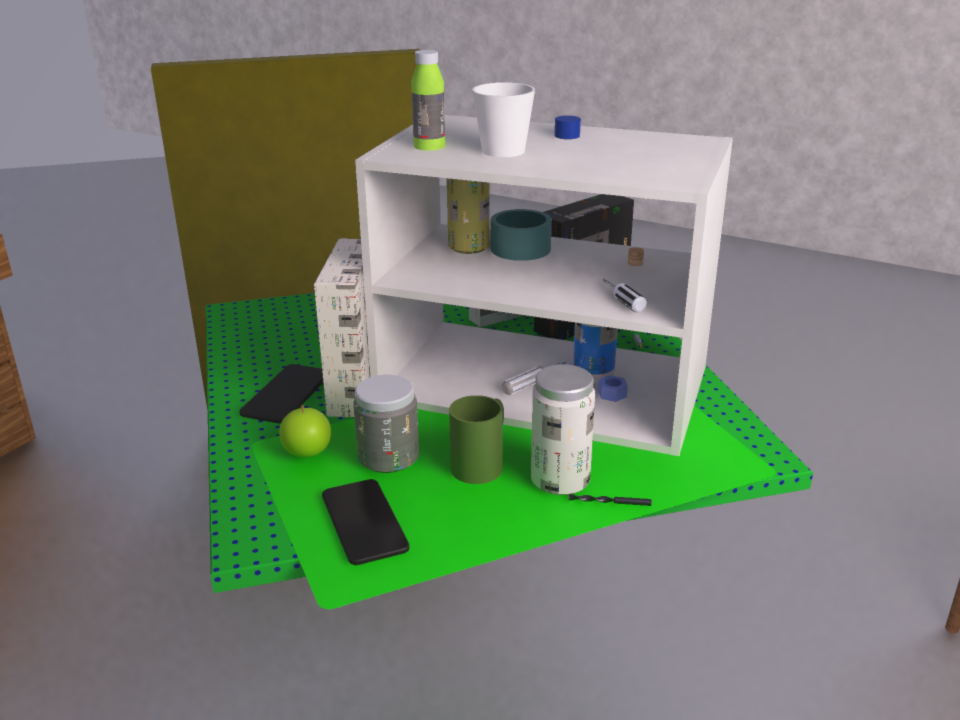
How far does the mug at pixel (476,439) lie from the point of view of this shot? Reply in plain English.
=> Around 1.20 metres.
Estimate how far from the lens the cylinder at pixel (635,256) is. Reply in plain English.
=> I'd estimate 1.38 metres.
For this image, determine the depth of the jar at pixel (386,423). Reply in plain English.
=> About 1.21 metres from the camera.
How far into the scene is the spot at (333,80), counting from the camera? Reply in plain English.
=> Looks like 2.39 metres.
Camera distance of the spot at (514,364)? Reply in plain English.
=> I'd say 1.49 metres.
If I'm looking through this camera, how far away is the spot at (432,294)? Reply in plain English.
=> The spot at (432,294) sits about 1.30 metres away.
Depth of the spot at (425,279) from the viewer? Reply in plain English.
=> Approximately 1.35 metres.
